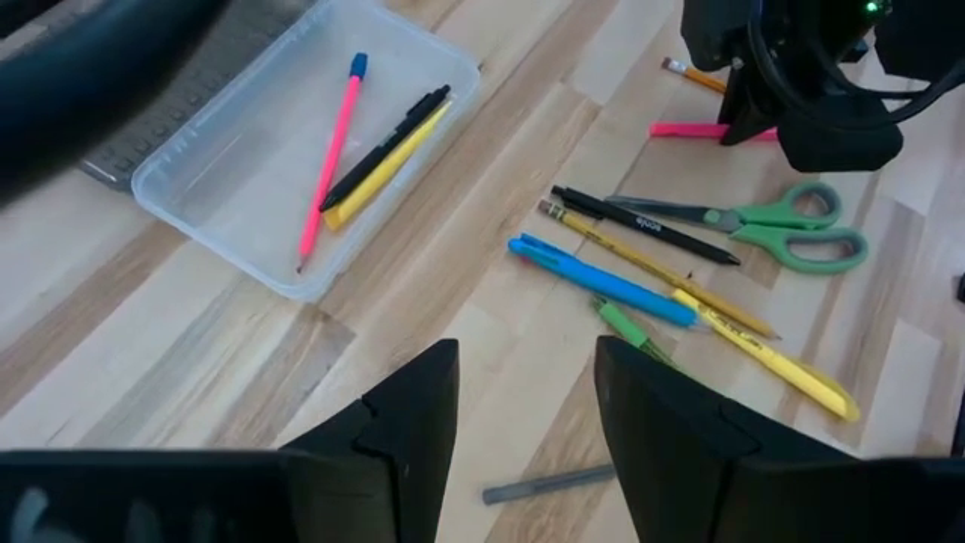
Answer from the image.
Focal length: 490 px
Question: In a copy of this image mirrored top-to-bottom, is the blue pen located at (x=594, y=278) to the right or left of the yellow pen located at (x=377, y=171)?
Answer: right

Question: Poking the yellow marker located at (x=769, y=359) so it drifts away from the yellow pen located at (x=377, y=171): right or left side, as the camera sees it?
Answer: left

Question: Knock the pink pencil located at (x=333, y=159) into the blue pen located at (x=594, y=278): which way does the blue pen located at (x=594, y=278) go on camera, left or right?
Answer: right

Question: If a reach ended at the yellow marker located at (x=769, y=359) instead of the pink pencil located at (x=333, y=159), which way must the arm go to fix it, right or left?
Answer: left

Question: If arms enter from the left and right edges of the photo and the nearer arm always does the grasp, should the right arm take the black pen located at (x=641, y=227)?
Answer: yes

